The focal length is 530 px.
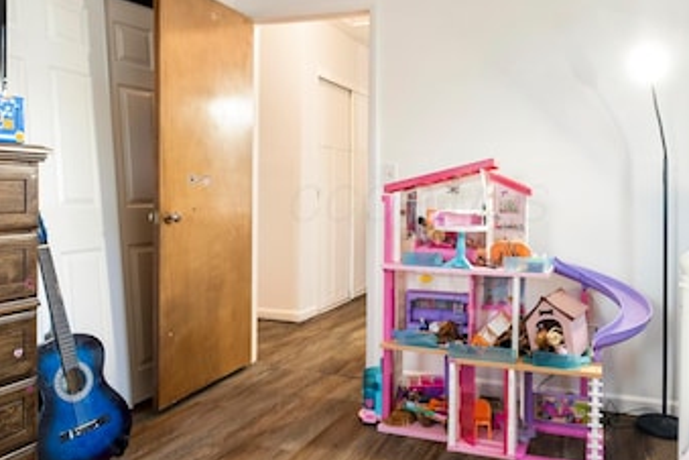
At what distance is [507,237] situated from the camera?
2.36 m

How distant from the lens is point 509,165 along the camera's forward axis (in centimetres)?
267

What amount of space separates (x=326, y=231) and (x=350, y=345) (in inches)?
48.2

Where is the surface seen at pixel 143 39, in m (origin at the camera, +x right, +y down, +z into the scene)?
(-1.02, -0.99, 2.89)

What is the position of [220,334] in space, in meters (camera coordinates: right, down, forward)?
(-0.64, 0.56, 3.06)

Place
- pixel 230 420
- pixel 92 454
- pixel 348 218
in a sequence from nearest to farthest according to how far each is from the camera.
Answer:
pixel 92 454
pixel 230 420
pixel 348 218

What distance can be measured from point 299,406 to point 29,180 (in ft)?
5.33

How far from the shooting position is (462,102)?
2.76 meters

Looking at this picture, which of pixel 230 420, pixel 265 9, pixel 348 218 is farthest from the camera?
pixel 348 218

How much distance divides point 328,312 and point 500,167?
246cm

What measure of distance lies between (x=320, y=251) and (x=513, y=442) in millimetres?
2689

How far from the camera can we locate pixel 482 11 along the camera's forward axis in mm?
2669

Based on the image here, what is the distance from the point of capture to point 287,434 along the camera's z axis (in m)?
2.49

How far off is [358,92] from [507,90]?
8.93ft

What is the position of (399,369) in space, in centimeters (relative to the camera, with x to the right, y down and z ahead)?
(29, 69, 268)

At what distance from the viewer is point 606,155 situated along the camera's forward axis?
8.09ft

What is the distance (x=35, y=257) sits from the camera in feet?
6.01

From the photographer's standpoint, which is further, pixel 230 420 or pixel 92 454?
pixel 230 420

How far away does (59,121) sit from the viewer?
249 cm

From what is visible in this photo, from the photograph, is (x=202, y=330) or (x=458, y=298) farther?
(x=202, y=330)

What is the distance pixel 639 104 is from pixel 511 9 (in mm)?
811

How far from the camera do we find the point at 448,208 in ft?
7.87
